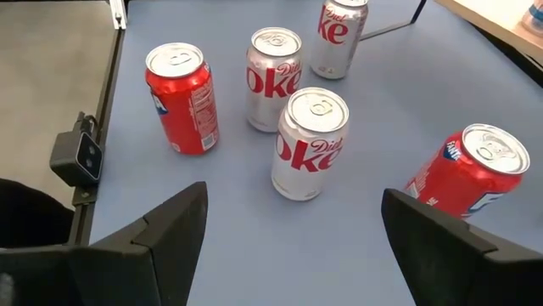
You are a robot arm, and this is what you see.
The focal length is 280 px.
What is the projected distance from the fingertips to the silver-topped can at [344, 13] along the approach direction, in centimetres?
Around 31.4 cm to go.
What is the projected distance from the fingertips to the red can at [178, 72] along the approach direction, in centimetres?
Around 17.1 cm to go.
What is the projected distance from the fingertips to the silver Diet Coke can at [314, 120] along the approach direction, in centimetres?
Around 13.4 cm to go.
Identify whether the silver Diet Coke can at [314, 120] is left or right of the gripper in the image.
Right!
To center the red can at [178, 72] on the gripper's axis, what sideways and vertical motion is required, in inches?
The gripper should go 4.0 in left and 1.5 in up.
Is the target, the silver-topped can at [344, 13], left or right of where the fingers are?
Easy: right.
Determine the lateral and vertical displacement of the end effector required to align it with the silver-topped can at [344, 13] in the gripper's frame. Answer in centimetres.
You'd move 8.1 cm right and 10.5 cm up.
